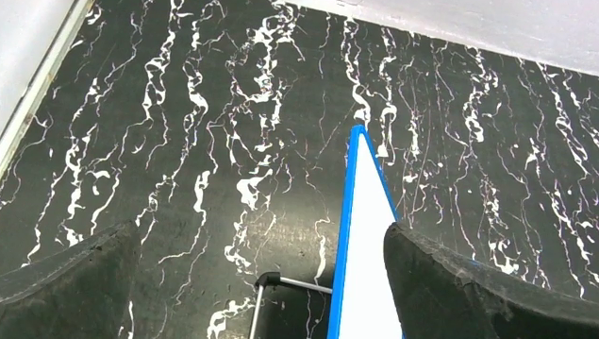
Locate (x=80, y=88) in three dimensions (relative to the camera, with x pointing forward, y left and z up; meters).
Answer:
(0.475, 0.265, 0.098)

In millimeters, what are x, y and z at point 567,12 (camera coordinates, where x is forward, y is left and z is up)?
(656, -407, 238)

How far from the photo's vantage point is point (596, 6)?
64.5 cm

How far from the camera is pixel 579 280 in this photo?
50.7 centimetres

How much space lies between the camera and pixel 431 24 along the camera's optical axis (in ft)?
2.249

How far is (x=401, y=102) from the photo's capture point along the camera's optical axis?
592 mm

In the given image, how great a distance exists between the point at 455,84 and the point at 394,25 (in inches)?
5.43

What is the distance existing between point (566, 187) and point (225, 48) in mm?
505

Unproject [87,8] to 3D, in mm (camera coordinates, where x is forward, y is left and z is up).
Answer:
(543, 293, 222)

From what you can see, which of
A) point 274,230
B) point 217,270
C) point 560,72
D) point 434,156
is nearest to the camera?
point 217,270

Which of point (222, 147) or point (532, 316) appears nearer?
point (532, 316)

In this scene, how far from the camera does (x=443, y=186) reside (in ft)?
1.745

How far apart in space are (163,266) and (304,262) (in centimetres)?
14.5

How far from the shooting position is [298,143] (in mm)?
511

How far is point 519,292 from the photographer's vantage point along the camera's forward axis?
84 mm

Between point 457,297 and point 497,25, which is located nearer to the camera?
point 457,297

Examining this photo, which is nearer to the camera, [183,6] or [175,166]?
[175,166]

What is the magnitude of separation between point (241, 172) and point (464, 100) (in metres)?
0.362

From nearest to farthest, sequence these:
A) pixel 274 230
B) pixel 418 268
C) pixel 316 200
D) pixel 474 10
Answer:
pixel 418 268, pixel 274 230, pixel 316 200, pixel 474 10

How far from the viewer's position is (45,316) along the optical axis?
8.1 centimetres

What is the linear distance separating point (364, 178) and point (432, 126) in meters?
0.332

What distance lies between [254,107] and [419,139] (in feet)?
0.741

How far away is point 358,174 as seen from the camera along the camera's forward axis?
0.276m
